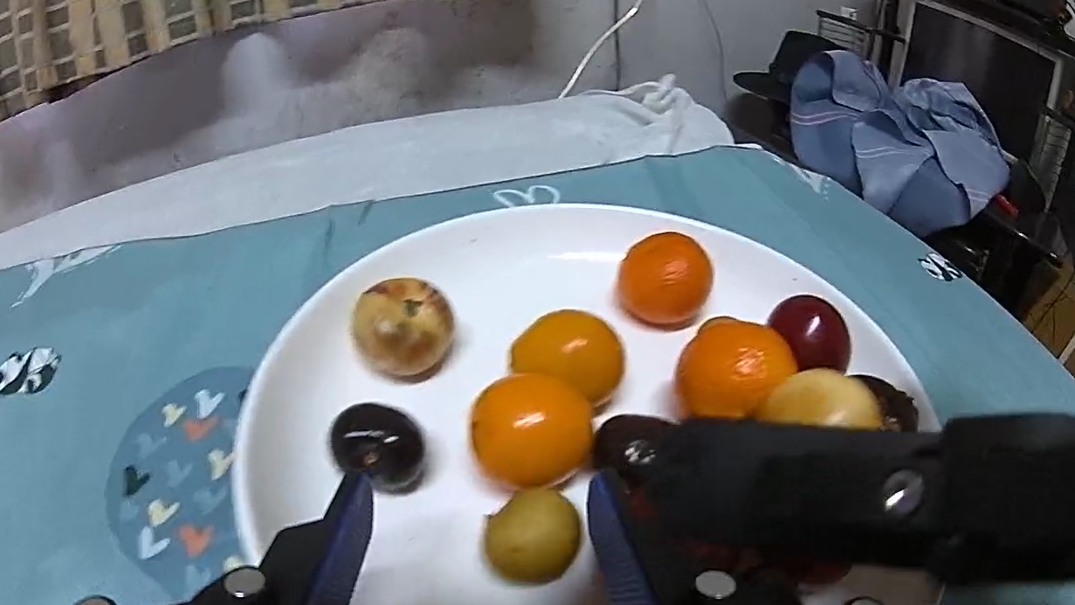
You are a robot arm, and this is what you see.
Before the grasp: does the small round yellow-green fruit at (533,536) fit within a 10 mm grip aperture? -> no
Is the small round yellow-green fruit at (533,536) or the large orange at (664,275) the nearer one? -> the small round yellow-green fruit
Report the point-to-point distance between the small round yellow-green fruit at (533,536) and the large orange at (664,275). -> approx. 130 mm
